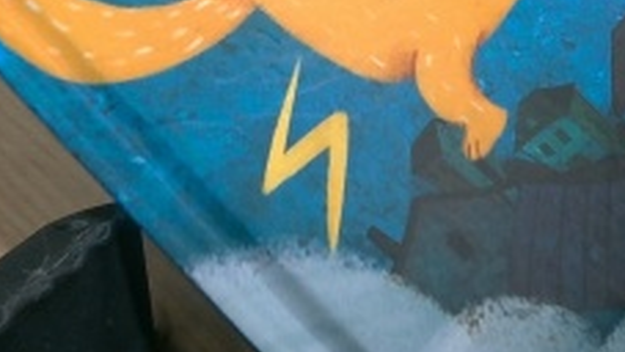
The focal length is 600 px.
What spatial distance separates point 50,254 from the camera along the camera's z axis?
70 mm

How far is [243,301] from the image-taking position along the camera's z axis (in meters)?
0.071

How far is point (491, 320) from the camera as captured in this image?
6.6cm

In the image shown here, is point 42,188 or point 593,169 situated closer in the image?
point 593,169

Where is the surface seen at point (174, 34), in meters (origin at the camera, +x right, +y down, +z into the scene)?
(-0.017, -0.018, 0.079)

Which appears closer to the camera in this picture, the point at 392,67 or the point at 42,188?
the point at 392,67

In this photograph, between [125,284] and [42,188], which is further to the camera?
[42,188]

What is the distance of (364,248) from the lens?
0.217 feet

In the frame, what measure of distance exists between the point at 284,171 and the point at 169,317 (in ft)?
0.108

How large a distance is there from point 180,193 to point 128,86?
1.4cm

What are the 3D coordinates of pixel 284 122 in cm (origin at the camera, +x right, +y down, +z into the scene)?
(-0.3, -0.7, 7.6)

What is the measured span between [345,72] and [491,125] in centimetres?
2.0

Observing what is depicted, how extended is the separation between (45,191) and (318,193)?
6.3cm

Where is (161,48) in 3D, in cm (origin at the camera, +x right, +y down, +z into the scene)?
(-1.8, -1.6, 7.8)

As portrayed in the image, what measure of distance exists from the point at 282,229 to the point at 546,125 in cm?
3.7

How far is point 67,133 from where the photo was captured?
7.7 centimetres

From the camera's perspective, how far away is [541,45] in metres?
0.080

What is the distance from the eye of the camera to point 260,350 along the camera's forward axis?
66 mm

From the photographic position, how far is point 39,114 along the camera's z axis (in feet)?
0.256

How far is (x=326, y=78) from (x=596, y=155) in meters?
0.037

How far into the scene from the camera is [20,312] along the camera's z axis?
61 millimetres
